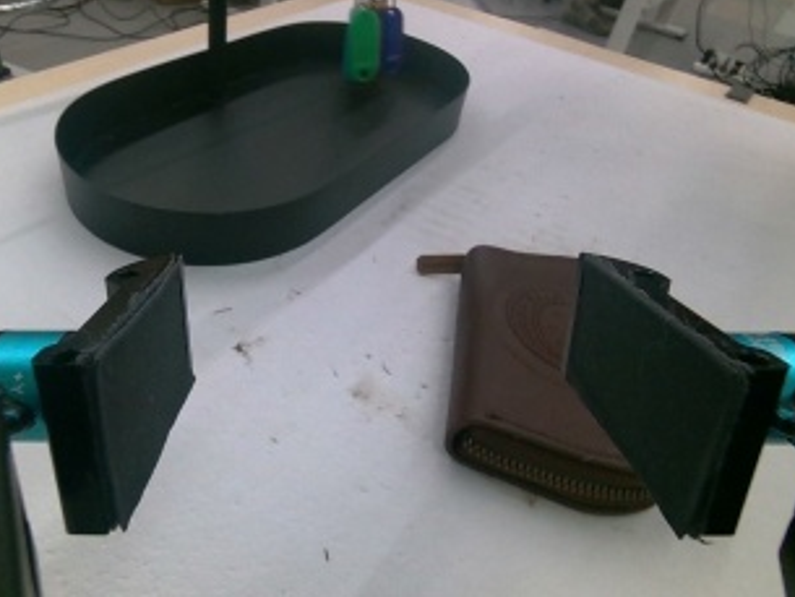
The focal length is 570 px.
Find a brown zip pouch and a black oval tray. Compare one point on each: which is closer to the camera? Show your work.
Brown zip pouch: pixel (525, 434), depth: about 18.1 cm
Black oval tray: pixel (225, 147), depth: about 34.3 cm
Compare the depths: 18.1 < 34.3
Closer: brown zip pouch
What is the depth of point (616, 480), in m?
0.18
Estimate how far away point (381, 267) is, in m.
0.28
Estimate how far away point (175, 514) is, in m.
0.18
